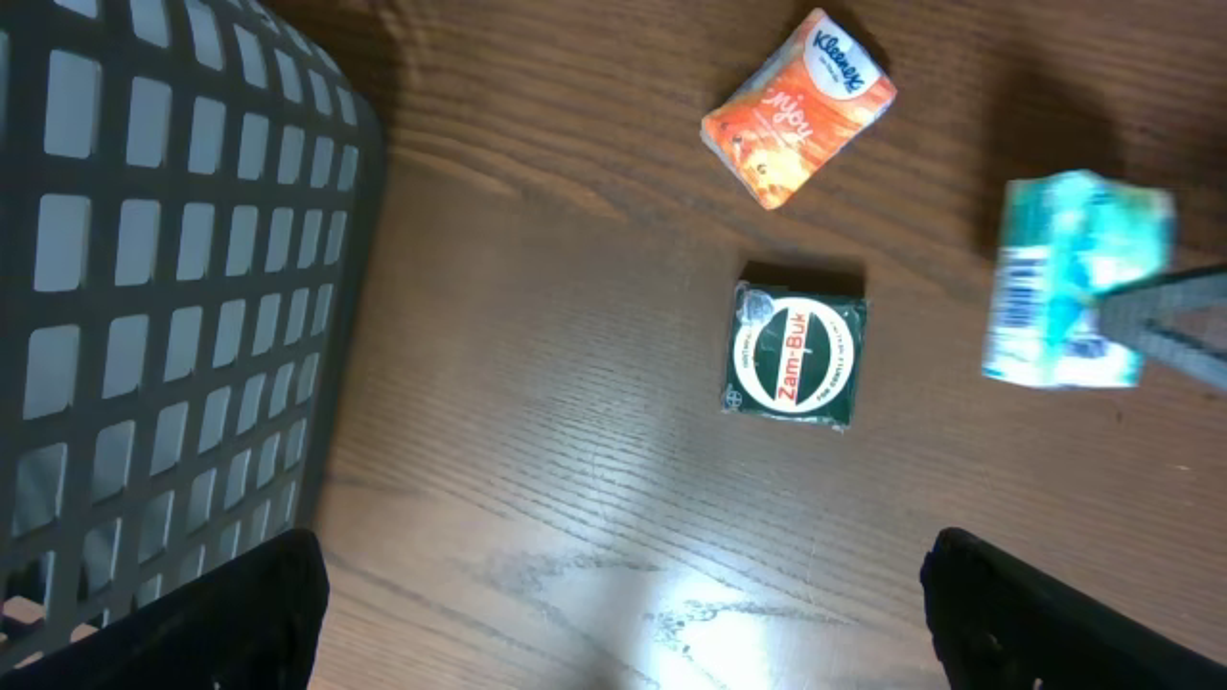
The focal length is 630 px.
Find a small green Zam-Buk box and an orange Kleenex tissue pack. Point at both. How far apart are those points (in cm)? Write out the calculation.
Small green Zam-Buk box: pixel (798, 332), depth ≈ 29.4 cm
Orange Kleenex tissue pack: pixel (815, 96), depth ≈ 27.0 cm
Gap across the image ≈ 10.2 cm
Depth gap = 29.4 - 27.0 = 2.4 cm
Total distance = √(gap across the image² + depth gap²) = √(10.2² + 2.4²) = 10.5 cm
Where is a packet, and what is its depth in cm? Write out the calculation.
Position in the image: (1084, 223)
Edge pixels: (1065, 385), (1094, 174)
Span in pixels = √((1094 - 1065)² + (385 - 174)²) = 213 px
Actual span ≈ 7.6 cm
Distance = focal length · actual span / span in pixels = 630 · 7.6 / 213 = 22.5 cm
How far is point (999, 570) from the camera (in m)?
0.077
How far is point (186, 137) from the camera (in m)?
0.192
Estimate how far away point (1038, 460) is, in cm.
30.6
